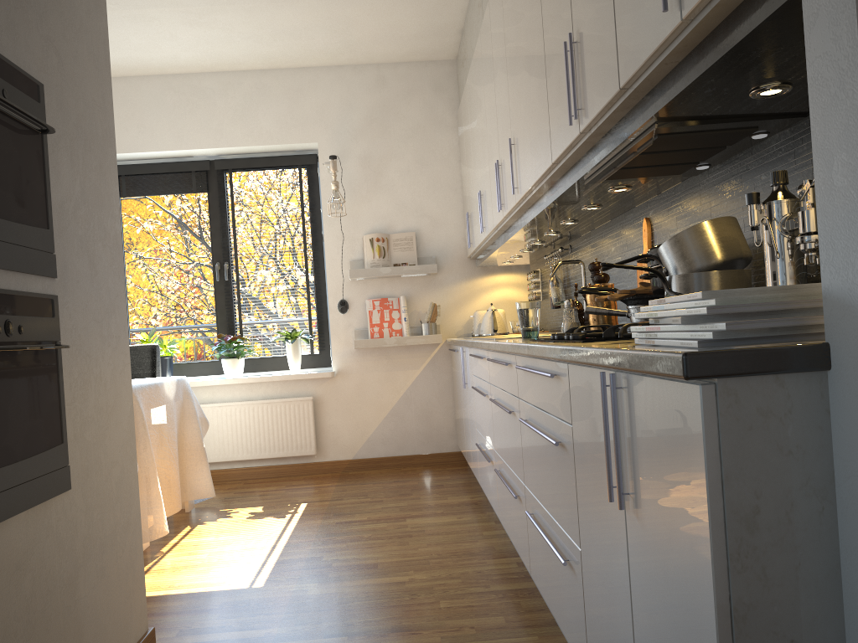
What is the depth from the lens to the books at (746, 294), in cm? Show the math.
Edge pixels: (650, 300), (821, 293)
True size parallel to the image plane ≈ 26.4 cm
Apparent size = √((821 − 650)² + (300 − 293)²) = 171 px
Focal length ≈ 740 px
Distance from the camera = focal length × true size ÷ apparent size = 740 × 26.4 ÷ 171 = 114.2 cm
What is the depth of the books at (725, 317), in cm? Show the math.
Edge pixels: (649, 321), (823, 311)
True size parallel to the image plane ≈ 26.8 cm
Apparent size = √((823 − 649)² + (321 − 311)²) = 174 px
Distance from the camera = focal length × true size ÷ apparent size = 740 × 26.8 ÷ 174 = 114.0 cm
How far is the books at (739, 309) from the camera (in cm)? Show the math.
Edge pixels: (636, 313), (822, 306)
True size parallel to the image plane ≈ 28.3 cm
Apparent size = √((822 − 636)² + (313 − 306)²) = 186 px
Distance from the camera = focal length × true size ÷ apparent size = 740 × 28.3 ÷ 186 = 112.6 cm
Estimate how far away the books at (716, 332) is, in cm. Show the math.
Edge pixels: (632, 337), (824, 329)
True size parallel to the image plane ≈ 28.7 cm
Apparent size = √((824 − 632)² + (337 − 329)²) = 192 px
Distance from the camera = focal length × true size ÷ apparent size = 740 × 28.7 ÷ 192 = 110.6 cm
